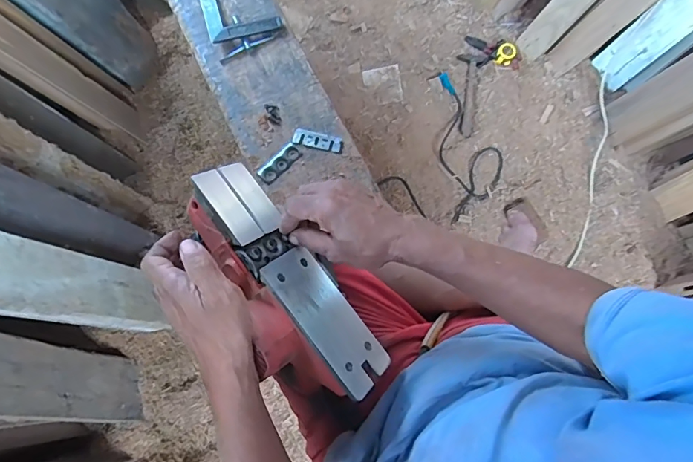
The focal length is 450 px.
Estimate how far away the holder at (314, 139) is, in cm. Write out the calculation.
Opposite edges: (293, 135), (343, 147)
True size ≈ 8.7 cm
Size in pixels = sqrt((343 - 293)^2 + (147 - 135)^2) = 51 px
Depth = focal length * true size / size in pixels = 450 * 8.7 / 51 = 76.8 cm
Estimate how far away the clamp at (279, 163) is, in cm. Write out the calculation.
Opposite edges: (260, 180), (298, 147)
True size ≈ 8.4 cm
Size in pixels = sqrt((298 - 260)^2 + (180 - 147)^2) = 50 px
Depth = focal length * true size / size in pixels = 450 * 8.4 / 50 = 75.6 cm
